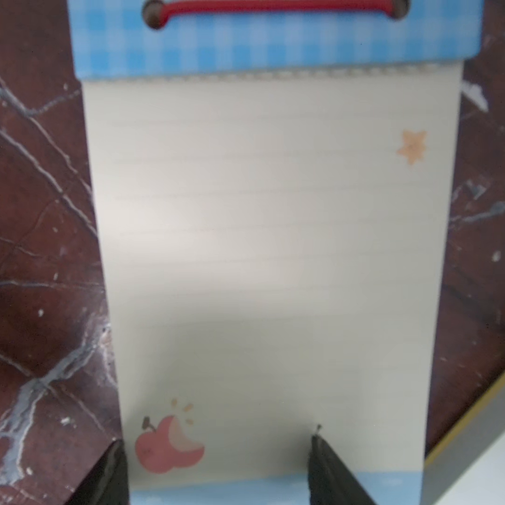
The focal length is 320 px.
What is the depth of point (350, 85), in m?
0.08
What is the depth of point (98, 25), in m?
0.07
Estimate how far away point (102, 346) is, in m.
0.10
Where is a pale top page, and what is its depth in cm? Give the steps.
Position in the image: (272, 197)
Edges: (272, 77), (293, 473)
Size in pixels = sqrt((293 - 272)^2 + (473 - 77)^2) = 397 px
Actual size ≈ 10.4 cm
Depth = focal length * actual size / size in pixels = 320 * 10.4 / 397 = 8.4 cm
